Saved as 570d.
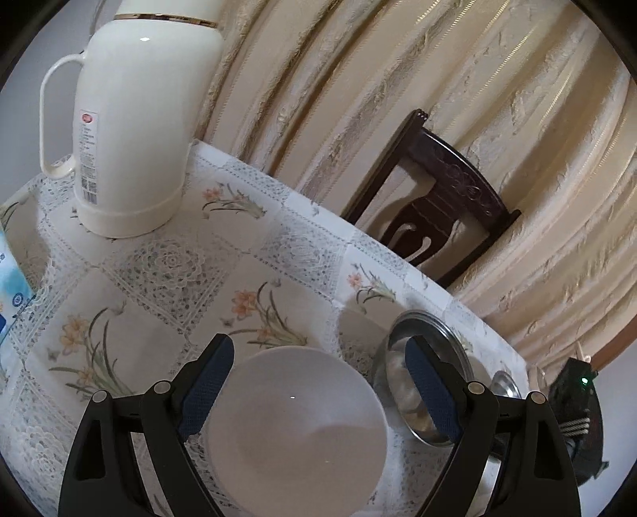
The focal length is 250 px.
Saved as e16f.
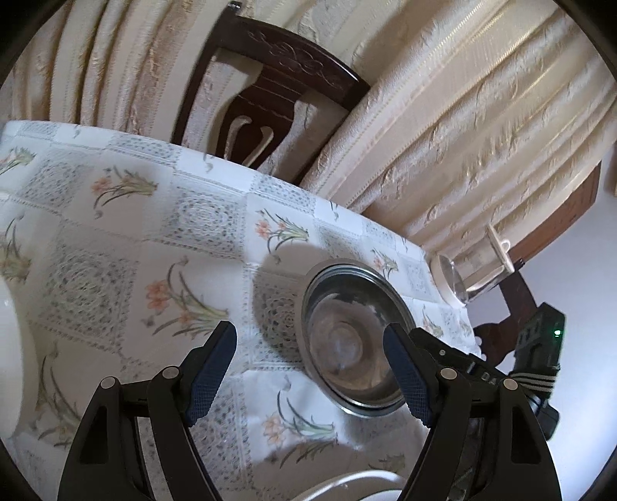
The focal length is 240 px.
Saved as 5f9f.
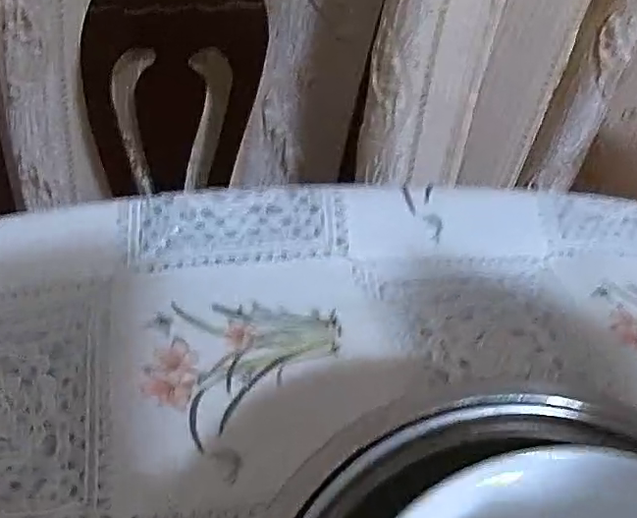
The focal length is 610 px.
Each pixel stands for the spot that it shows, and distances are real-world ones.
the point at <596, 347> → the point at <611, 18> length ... 14.4in
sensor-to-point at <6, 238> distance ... 9.6in
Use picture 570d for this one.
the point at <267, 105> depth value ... 18.2in
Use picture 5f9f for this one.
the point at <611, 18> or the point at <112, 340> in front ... the point at <112, 340>
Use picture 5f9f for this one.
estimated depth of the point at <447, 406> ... 6.2in
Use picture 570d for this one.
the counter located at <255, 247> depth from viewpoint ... 9.7in
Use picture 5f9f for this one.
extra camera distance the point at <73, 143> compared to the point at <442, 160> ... 3.6in
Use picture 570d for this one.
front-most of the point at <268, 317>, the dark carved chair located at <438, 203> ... the point at <268, 317>
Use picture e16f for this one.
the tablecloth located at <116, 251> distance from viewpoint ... 6.2in
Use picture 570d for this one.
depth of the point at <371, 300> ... 11.5in
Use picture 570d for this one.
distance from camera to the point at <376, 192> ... 24.4in
